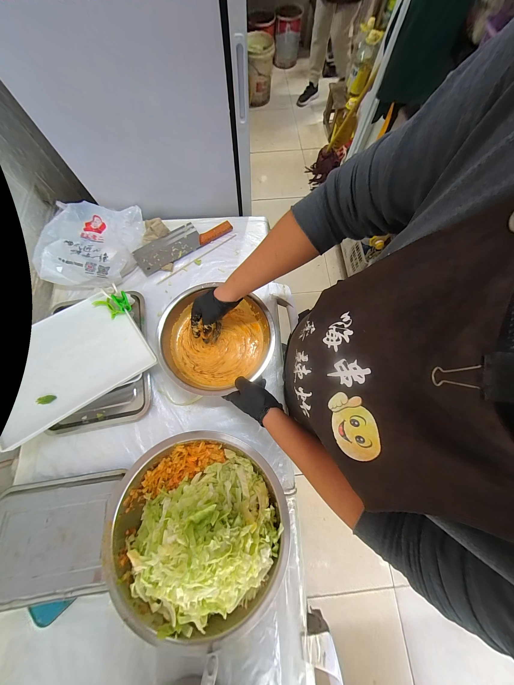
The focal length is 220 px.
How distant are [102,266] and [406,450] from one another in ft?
2.672

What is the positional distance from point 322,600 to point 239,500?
144.5 cm

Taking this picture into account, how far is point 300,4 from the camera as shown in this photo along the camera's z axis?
157.5cm

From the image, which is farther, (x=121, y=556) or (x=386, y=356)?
(x=121, y=556)

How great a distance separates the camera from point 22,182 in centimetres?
72.9

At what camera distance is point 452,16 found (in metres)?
0.709

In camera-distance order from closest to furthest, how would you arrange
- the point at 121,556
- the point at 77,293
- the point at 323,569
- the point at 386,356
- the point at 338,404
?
the point at 386,356 → the point at 338,404 → the point at 121,556 → the point at 77,293 → the point at 323,569

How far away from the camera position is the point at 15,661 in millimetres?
479

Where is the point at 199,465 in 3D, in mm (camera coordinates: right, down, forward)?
(-125, 266, 473)

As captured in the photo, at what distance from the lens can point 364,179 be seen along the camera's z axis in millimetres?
272

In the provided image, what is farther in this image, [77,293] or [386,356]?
[77,293]

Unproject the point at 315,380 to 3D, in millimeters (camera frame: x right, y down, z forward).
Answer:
(78, 50, 288)

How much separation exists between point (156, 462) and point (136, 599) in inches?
9.10

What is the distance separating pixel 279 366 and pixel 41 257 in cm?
78.8

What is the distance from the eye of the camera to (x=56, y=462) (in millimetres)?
547

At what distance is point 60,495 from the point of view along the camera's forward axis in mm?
506

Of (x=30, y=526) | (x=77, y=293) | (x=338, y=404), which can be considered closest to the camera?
(x=338, y=404)

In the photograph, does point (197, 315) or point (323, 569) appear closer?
point (197, 315)

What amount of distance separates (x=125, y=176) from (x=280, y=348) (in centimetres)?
71.3

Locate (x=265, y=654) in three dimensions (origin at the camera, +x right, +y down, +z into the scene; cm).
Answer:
(1.8, 63.6, 44.4)

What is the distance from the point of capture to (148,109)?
0.545m

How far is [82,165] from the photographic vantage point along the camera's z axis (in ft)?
2.064

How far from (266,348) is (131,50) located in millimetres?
681
